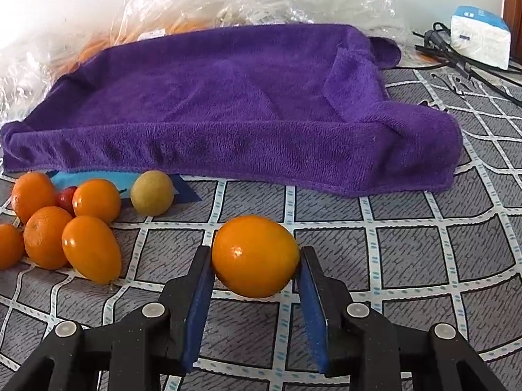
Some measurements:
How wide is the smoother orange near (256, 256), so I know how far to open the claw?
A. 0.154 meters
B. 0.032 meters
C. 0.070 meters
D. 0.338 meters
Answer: B
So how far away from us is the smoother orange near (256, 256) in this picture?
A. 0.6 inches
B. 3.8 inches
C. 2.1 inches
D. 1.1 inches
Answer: B
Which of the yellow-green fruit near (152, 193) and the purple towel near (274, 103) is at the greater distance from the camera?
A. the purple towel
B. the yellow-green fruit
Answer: A
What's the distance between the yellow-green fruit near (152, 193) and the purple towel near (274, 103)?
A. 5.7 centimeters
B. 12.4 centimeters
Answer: B
